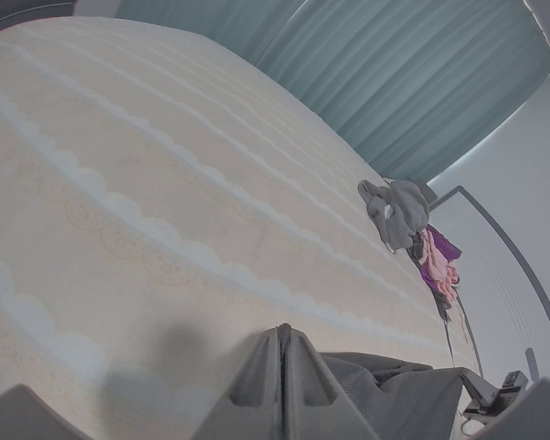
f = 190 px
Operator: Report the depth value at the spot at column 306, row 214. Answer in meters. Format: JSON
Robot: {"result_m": 0.214}
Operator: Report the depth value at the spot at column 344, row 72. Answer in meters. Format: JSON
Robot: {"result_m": 1.091}
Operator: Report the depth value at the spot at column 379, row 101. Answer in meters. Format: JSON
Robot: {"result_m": 1.145}
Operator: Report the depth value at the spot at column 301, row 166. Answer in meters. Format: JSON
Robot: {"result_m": 0.299}
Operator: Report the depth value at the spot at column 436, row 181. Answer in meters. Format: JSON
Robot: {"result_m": 1.292}
